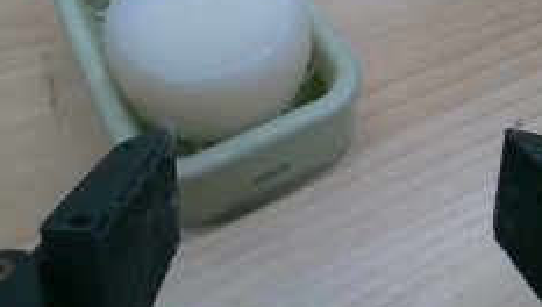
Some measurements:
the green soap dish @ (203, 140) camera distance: 0.160 m
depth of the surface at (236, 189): 0.168 m
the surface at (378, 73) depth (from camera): 0.208 m
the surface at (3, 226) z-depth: 0.178 m
